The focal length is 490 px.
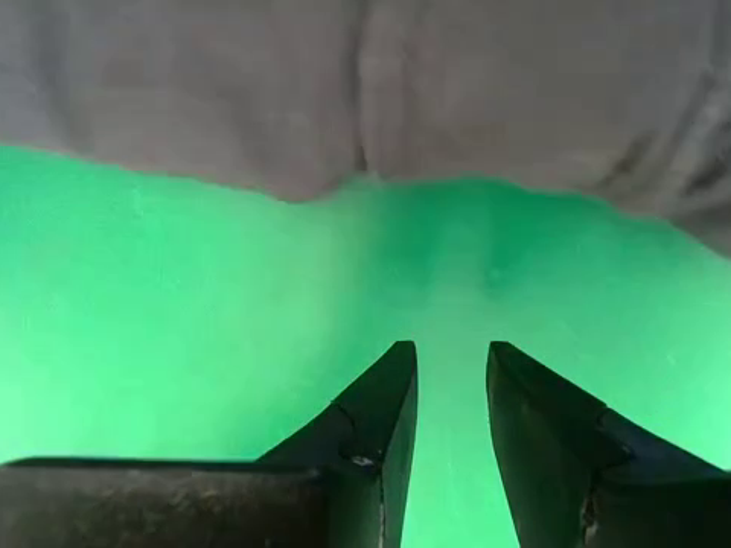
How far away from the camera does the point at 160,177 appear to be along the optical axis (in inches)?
5.08

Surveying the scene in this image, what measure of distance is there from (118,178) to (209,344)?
0.052 m

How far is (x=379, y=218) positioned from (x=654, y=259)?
0.069 meters

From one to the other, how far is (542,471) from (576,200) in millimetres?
69

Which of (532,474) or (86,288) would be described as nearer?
(532,474)

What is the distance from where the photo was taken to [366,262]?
0.425ft

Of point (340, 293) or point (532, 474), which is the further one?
point (340, 293)

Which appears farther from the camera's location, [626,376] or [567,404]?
[626,376]

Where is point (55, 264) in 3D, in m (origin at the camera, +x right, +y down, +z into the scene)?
(-0.089, -0.003, 0.146)

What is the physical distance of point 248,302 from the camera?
14.1cm

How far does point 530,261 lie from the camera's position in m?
0.123

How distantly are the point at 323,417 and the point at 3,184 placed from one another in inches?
4.82

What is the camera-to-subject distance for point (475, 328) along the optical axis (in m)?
0.133

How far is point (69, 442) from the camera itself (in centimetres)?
17.6

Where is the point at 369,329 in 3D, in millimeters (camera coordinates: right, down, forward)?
(1, 16, 138)

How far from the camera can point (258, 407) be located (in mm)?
156

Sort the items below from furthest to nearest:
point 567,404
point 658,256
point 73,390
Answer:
point 73,390, point 658,256, point 567,404

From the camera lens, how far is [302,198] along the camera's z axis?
125 mm

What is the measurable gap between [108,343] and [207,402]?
0.035m

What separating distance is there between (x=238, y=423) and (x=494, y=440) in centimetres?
9.4

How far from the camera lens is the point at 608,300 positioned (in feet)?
0.405

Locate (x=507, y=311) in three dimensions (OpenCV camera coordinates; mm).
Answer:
(38, 10, 129)

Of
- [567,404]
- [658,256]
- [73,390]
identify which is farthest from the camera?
[73,390]
